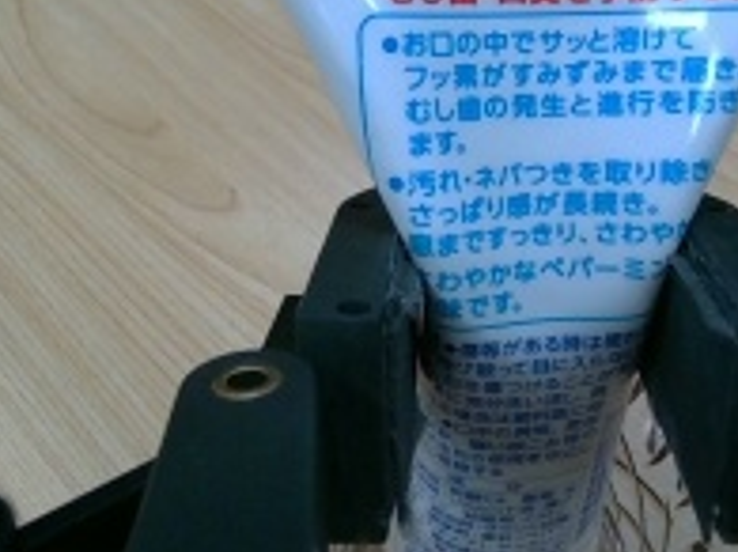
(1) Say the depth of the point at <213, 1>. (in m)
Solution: Around 0.306 meters
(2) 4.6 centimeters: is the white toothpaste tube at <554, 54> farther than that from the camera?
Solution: Yes
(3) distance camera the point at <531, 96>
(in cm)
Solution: Around 7.8 centimeters
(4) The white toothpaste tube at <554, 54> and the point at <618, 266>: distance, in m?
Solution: Around 0.023 meters
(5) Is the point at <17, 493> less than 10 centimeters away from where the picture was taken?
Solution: No
